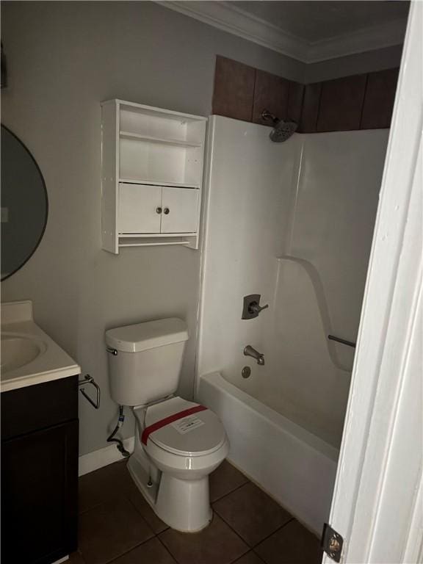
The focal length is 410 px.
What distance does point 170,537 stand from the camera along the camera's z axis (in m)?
1.78

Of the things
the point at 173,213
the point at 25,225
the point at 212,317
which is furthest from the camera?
the point at 212,317

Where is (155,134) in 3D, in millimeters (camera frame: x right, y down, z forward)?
(-274, -722, 2016)

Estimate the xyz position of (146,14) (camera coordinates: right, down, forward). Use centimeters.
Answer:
(-29, -118, 182)

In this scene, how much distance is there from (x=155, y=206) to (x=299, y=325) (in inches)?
48.6

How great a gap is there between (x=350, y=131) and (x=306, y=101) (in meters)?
0.38

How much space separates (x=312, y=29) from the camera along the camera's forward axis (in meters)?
2.20

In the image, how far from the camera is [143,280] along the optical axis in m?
2.10

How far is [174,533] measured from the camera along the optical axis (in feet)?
5.91

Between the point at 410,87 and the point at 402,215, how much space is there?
173 millimetres

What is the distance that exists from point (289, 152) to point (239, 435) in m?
1.66

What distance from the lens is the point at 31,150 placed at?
5.41 feet

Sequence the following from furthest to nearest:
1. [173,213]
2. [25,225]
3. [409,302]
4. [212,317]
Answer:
[212,317]
[173,213]
[25,225]
[409,302]

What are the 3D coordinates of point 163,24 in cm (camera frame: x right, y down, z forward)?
(-22, -117, 188)

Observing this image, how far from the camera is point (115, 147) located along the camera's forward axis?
1729 mm

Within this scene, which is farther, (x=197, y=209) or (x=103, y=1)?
(x=197, y=209)

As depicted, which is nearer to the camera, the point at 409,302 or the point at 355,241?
the point at 409,302

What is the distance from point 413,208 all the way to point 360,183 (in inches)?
73.3

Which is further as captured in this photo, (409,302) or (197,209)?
(197,209)

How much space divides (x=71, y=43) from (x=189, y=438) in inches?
67.3

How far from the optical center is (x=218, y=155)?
2.18m

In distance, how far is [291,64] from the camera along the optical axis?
7.94 feet

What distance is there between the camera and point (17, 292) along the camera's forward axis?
5.65 feet
